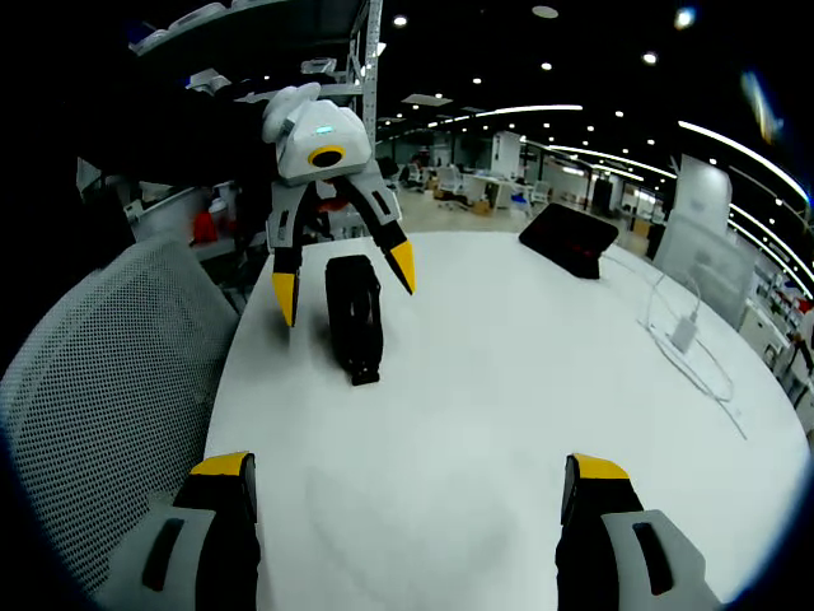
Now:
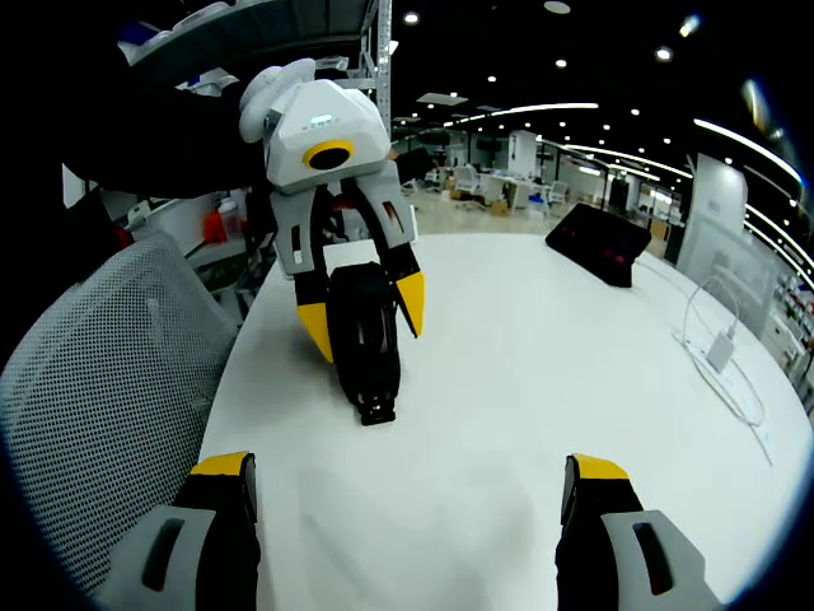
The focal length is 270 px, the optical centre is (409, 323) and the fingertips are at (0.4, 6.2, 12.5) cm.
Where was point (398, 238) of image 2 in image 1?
[387, 218]
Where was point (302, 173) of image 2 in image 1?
[305, 169]
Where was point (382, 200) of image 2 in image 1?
[370, 190]
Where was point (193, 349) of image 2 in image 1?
[198, 342]
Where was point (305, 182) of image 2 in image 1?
[307, 176]
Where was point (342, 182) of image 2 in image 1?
[334, 180]
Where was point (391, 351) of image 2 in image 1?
[375, 324]
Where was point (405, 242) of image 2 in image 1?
[393, 220]
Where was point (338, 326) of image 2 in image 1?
[335, 307]
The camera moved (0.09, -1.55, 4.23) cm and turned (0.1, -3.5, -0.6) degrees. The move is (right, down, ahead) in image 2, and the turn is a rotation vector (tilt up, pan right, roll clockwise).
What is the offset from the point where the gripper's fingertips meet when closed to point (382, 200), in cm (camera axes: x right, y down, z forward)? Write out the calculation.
Match in image 1: (370, 190)
Lens distortion: small
Corrected for the turn = (370, 190) rotated by (-0.1, 3.5, 0.6) degrees = (388, 191)
Parallax in y = 191 - 200 = -9 px, too small to triangulate
Depth ≈ 17.6 cm
Right of the camera ≈ -1.9 cm
Down from the camera ≈ -8.7 cm
Offset = (right, down, depth) - fingertips = (-1.9, -8.7, 17.6) - (0.4, 6.2, 12.5) = (-2.3, -14.9, 5.1) cm
Between the fingers? no
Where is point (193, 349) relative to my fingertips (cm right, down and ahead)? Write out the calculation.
Match in image 1: (198, 342)
Lens distortion: too large to triangulate
Depth ≈ 20.7 cm
Right of the camera ≈ -21.6 cm
Down from the camera ≈ 2.6 cm
Offset = (right, down, depth) - fingertips = (-21.6, 2.6, 20.7) - (0.4, 6.2, 12.5) = (-22.0, -3.6, 8.2) cm
Between the fingers? no
